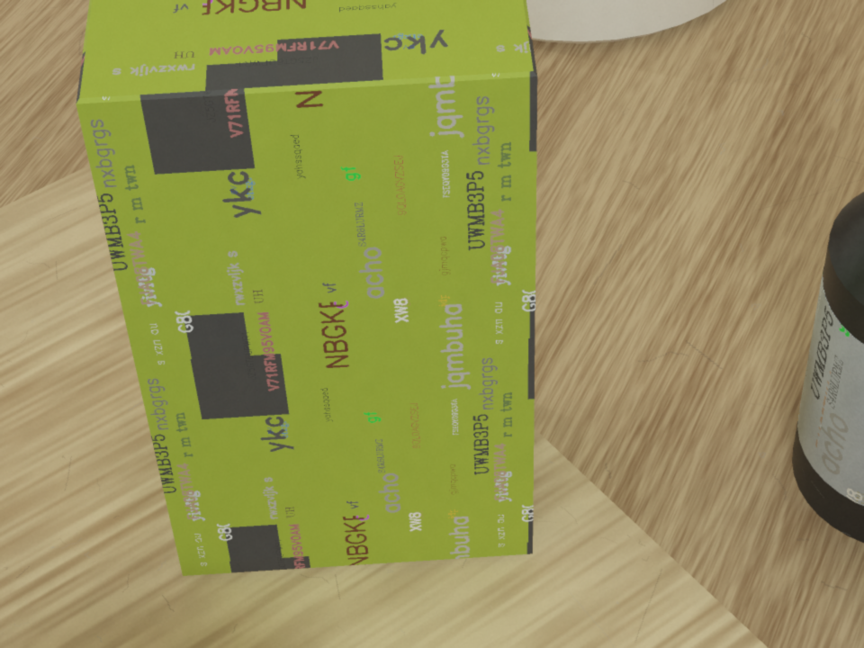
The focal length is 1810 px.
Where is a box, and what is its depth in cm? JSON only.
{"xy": [325, 269], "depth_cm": 40.8}
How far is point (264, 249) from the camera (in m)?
0.403
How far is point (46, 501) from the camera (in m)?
0.509
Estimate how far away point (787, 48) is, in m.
0.639
